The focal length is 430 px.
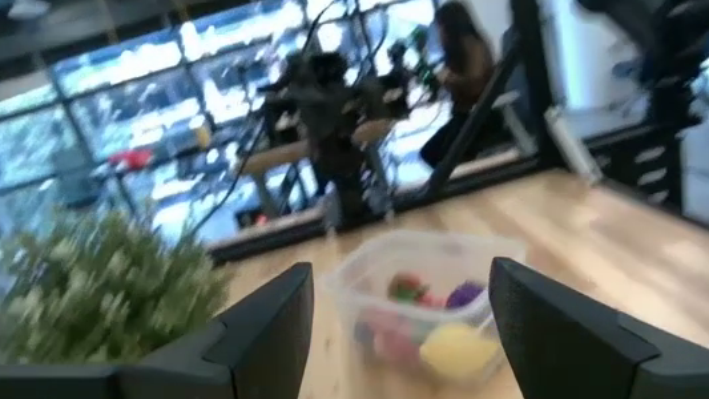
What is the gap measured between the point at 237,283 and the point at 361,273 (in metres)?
0.30

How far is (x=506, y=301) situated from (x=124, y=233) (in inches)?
12.30

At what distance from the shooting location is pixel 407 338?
0.35 m

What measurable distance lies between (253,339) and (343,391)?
1.150 ft

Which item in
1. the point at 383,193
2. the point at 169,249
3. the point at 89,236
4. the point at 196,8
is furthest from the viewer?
the point at 196,8

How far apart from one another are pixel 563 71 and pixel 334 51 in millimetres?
4015

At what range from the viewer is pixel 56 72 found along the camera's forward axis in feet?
11.67

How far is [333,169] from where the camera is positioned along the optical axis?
73.8 centimetres

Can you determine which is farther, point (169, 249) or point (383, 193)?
point (383, 193)

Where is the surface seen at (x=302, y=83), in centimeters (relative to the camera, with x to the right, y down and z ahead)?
(-7.2, -16.2, 60.2)

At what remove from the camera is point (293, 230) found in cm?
80.0

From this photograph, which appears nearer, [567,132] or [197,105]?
[567,132]

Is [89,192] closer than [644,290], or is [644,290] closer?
[644,290]

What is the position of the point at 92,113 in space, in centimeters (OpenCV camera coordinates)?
(-218.3, -71.4, 359.5)

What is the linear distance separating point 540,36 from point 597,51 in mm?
3699

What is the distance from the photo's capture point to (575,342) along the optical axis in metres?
0.07

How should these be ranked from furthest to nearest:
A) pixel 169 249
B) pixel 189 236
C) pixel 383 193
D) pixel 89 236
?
1. pixel 383 193
2. pixel 189 236
3. pixel 169 249
4. pixel 89 236

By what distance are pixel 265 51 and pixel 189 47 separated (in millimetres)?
620

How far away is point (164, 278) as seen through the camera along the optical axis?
31.8 centimetres

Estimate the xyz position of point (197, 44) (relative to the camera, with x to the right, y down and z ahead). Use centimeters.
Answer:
(-129.0, -127.4, 355.5)

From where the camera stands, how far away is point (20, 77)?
11.643 ft

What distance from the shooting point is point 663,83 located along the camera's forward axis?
74.7cm

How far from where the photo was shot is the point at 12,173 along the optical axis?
11.949 ft
